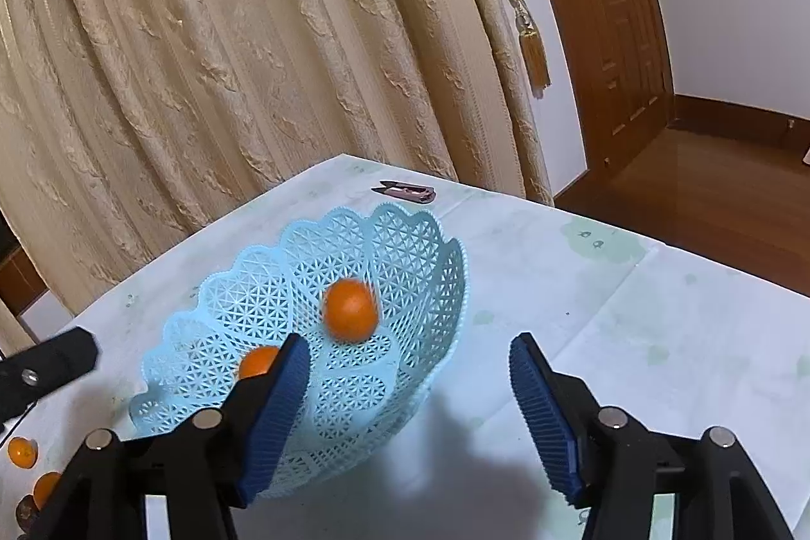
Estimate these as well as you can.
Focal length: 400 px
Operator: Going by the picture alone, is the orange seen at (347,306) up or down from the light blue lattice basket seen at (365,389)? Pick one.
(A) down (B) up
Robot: (B) up
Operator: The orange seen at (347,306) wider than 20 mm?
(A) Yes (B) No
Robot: (A) Yes
